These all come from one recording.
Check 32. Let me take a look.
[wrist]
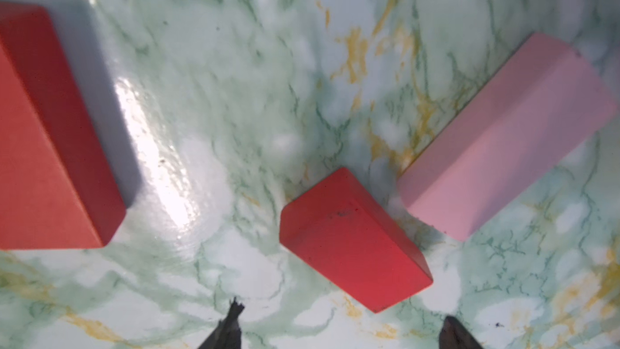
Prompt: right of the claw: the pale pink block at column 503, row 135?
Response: yes

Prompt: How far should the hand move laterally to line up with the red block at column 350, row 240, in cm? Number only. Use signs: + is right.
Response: 0.5

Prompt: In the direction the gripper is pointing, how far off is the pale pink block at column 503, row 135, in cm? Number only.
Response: 1.5

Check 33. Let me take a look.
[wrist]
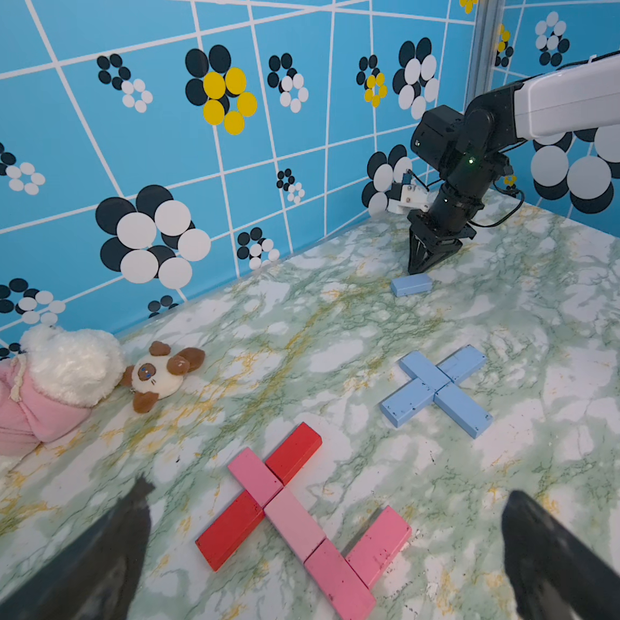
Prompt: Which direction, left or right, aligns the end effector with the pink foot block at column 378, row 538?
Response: right

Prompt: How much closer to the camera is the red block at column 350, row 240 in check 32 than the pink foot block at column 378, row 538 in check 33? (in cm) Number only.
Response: 23.1

